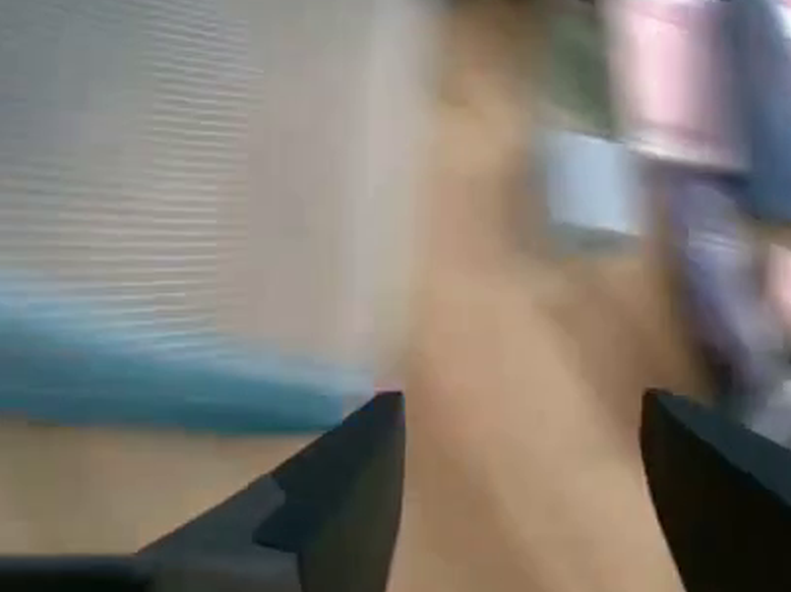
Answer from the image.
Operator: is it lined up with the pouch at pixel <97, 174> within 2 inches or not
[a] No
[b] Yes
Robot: [a] No
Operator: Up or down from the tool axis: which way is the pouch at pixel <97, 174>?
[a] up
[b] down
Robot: [a] up
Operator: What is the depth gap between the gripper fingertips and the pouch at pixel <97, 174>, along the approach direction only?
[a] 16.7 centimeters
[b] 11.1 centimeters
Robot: [b] 11.1 centimeters
